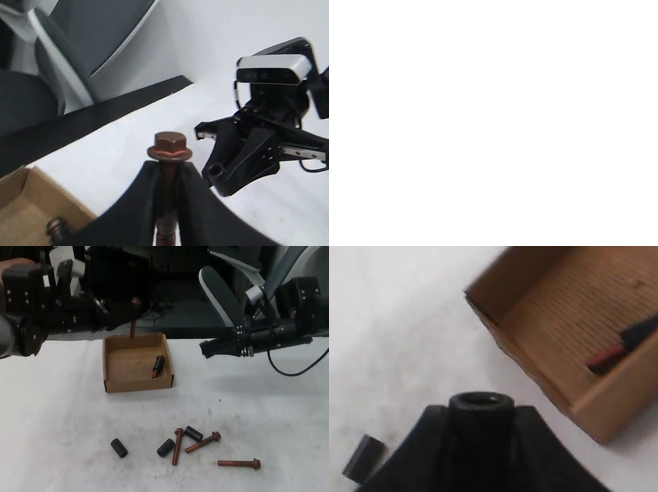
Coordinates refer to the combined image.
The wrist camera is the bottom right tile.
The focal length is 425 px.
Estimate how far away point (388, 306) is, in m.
0.49
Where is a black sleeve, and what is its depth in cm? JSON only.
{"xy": [480, 463], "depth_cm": 10.5}
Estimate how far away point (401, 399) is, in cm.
37.7
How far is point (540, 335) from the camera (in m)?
0.32
